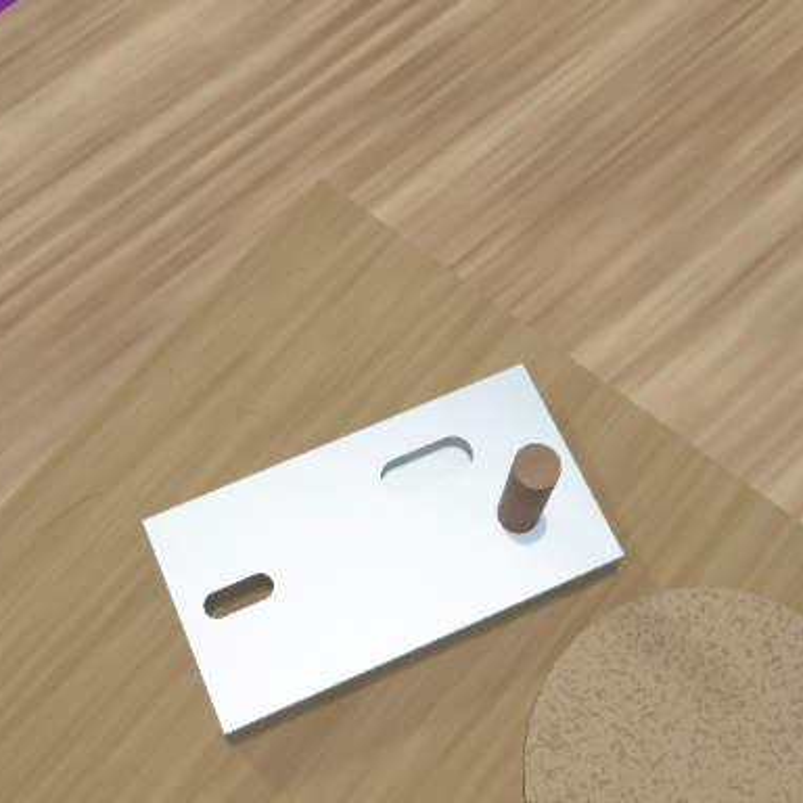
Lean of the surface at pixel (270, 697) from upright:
90 deg
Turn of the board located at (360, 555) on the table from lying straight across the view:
24 deg
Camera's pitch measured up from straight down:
21 deg
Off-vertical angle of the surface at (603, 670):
90 deg
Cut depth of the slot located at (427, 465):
0.008 metres
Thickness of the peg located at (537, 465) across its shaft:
0.011 metres
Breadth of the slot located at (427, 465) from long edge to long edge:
0.010 metres
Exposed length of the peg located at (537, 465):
0.037 metres
